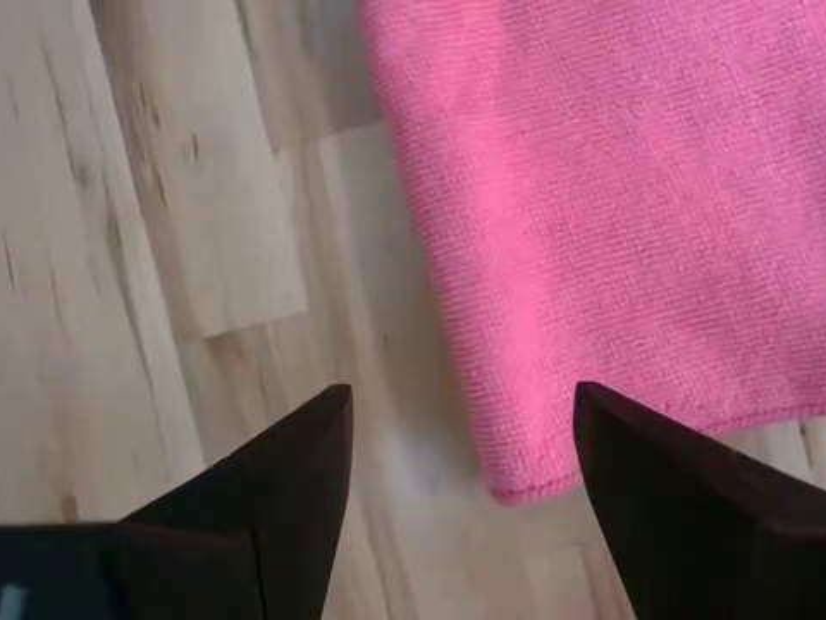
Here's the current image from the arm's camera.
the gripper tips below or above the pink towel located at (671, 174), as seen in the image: below
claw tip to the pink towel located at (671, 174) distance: 4.0 inches
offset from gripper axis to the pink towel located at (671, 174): 2.5 inches to the right and 1.4 inches up
